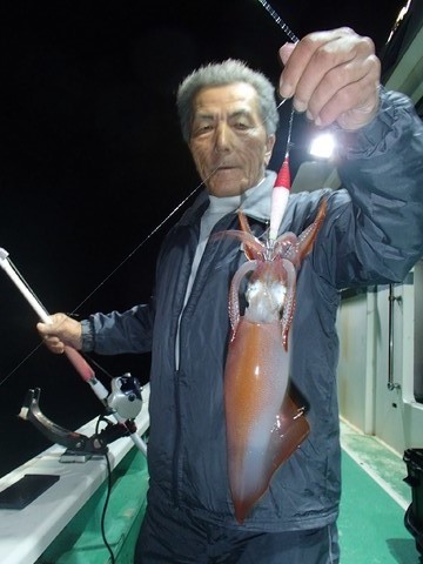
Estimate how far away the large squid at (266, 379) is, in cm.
47.5
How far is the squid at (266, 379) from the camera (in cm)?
47.5
